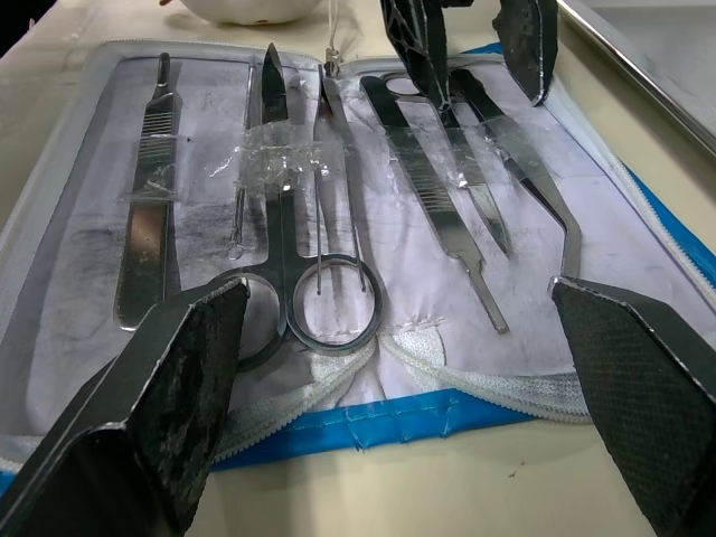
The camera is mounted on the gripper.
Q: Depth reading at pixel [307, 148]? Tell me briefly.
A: Roughly 5.5in from the viewpoint.
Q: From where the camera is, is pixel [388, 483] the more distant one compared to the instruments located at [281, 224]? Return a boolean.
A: false
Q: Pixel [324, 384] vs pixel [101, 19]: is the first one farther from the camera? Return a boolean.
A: false
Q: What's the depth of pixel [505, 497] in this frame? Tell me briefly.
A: I'd say 3.1in.
